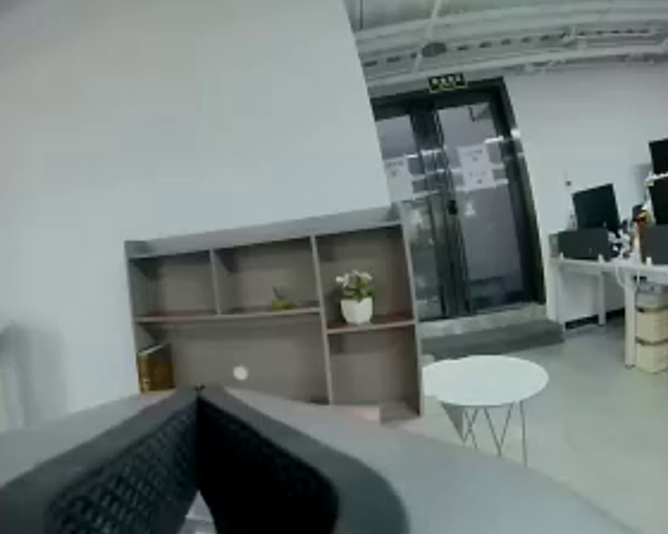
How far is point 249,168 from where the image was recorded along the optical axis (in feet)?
3.759

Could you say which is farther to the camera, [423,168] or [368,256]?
[423,168]

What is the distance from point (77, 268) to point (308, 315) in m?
0.922

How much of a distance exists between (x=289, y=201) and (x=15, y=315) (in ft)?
4.376

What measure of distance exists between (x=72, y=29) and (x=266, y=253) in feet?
4.490

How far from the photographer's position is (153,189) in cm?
115.1

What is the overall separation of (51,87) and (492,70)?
13.527 feet

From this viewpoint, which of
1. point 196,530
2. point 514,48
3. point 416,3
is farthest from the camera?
point 514,48

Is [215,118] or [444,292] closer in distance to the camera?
[215,118]

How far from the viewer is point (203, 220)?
3.800 ft

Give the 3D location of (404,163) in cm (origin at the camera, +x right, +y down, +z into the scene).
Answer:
(78.1, -108.3, 390.4)

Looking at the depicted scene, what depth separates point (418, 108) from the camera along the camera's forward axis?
3861 millimetres

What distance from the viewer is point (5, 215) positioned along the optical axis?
45.78 inches

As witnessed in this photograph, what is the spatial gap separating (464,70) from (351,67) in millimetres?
2607

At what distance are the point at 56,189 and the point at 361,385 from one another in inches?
54.83

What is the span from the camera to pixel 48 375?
120.8cm

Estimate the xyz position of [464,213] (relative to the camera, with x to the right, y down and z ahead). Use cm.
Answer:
(139.0, -53.7, 394.6)

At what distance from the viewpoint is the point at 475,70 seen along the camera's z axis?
131.10 inches

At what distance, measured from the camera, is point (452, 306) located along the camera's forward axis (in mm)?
4016

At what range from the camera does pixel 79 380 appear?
3.953 feet

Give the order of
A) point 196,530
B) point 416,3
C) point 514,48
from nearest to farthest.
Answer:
1. point 196,530
2. point 416,3
3. point 514,48

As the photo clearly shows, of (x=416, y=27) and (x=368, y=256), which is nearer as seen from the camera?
(x=368, y=256)

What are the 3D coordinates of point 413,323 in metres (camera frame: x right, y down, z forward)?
(0.219, 0.152, 1.033)
